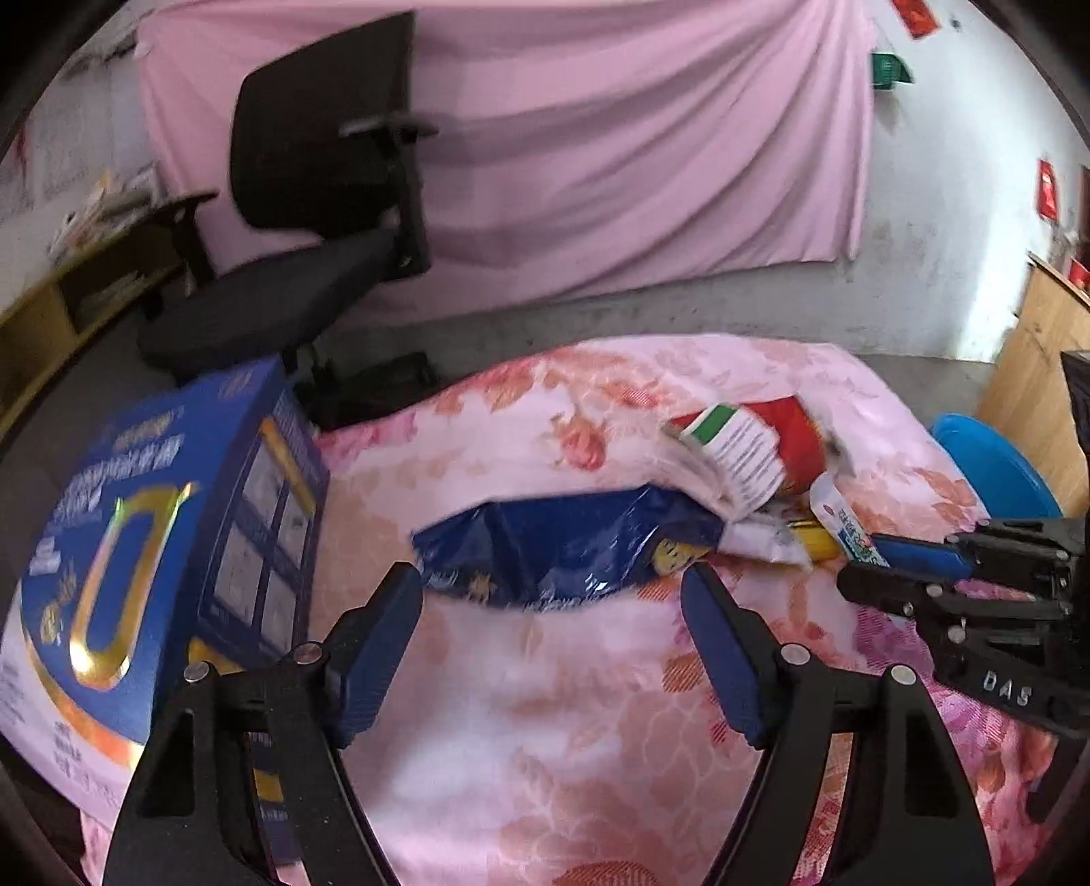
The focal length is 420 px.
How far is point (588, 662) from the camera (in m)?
0.125
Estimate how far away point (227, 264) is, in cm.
65.8
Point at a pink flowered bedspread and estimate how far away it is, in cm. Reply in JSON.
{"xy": [562, 749], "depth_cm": 10.3}
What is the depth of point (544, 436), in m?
0.224
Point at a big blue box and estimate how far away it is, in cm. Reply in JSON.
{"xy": [236, 506], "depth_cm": 10.7}
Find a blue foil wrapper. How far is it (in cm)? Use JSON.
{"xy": [562, 552], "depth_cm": 13.9}
